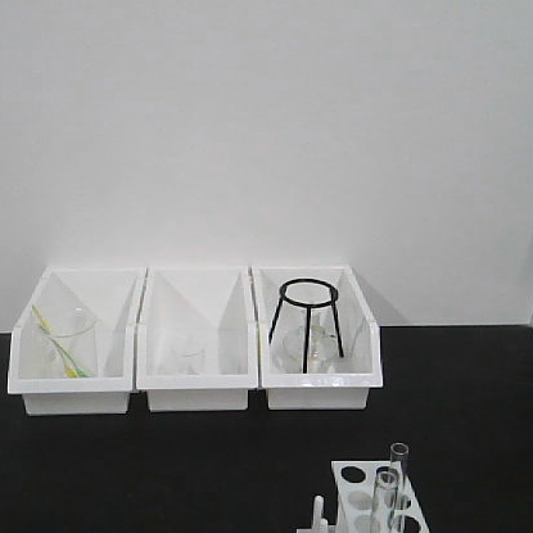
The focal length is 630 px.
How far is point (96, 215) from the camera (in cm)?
93.7
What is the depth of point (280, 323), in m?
1.001
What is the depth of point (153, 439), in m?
0.796
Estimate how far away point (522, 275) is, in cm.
100.6
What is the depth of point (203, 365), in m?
0.920
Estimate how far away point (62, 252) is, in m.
0.957
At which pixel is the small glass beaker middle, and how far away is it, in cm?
(184, 360), 91.7 cm
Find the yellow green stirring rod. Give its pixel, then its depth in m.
(71, 370), 0.902 m
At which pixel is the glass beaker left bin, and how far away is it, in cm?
(62, 335), 98.6 cm
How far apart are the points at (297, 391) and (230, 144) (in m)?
0.359
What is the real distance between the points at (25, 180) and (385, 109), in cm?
52.5
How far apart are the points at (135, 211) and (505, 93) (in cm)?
55.5
